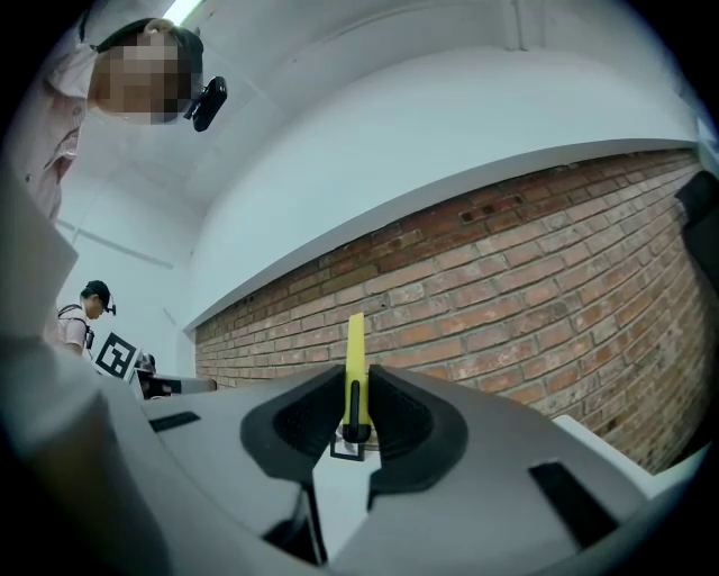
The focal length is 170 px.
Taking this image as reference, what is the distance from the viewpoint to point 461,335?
0.393 metres

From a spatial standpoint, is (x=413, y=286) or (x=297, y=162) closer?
(x=413, y=286)

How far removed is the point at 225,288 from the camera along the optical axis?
0.769 m

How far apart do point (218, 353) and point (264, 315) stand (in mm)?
648

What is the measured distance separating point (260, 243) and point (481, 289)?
852 mm

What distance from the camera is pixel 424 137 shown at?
0.434m

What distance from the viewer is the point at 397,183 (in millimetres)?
431

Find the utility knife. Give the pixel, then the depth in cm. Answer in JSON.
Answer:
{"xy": [356, 339], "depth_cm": 12.8}

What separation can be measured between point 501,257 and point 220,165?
2.597 metres

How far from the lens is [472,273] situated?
1.365 feet

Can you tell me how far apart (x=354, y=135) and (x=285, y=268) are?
656 millimetres

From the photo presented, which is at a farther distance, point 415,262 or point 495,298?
point 415,262

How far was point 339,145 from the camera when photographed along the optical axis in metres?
0.627

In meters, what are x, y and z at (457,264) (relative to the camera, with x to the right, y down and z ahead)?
(0.272, -0.059, 0.441)

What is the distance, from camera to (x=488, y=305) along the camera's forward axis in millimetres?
379

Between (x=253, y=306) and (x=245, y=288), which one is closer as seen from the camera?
(x=245, y=288)

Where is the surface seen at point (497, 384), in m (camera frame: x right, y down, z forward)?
(0.335, 0.243, 0.318)

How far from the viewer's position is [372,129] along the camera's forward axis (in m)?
0.564
